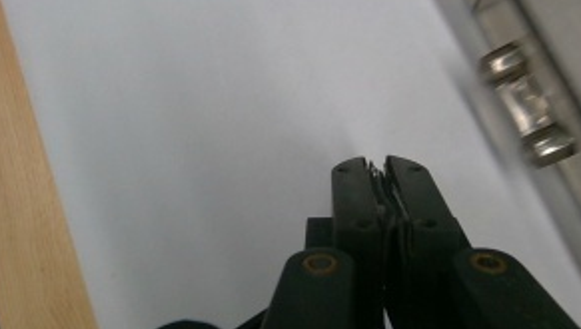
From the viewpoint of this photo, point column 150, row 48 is 15.8 centimetres away.
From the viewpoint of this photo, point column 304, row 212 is 13.7 centimetres away.
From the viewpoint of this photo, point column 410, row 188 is 8.4 centimetres away.
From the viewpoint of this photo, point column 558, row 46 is 12.6 centimetres away.
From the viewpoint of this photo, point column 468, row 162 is 12.8 centimetres away.
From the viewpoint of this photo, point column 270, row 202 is 14.0 centimetres away.
